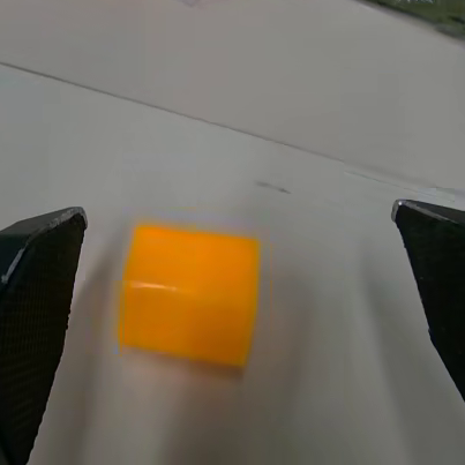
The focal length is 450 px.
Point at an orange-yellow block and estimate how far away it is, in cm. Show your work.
Location: (187, 293)
Opposite edges: (121, 286), (257, 305)
Span in the image = √((257 − 121)² + (305 − 286)²) = 137 px
Real span ≈ 3.0 cm
Depth = focal length × real span ÷ span in the image = 450 × 3.0 ÷ 137 = 9.9 cm
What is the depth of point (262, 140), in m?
0.178
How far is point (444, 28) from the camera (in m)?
0.286
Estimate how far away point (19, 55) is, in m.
0.192
